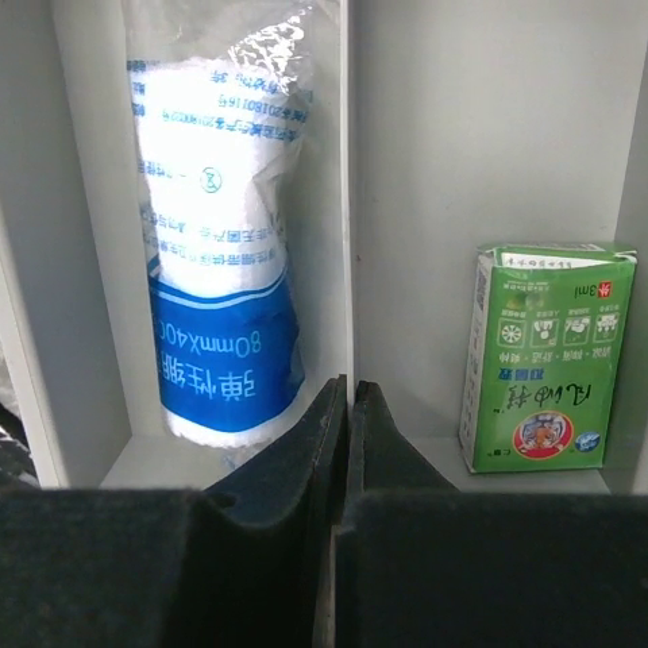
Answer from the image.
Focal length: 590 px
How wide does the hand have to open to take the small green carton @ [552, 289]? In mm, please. 36
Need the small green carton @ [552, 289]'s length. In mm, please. 58
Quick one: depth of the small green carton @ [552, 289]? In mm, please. 134
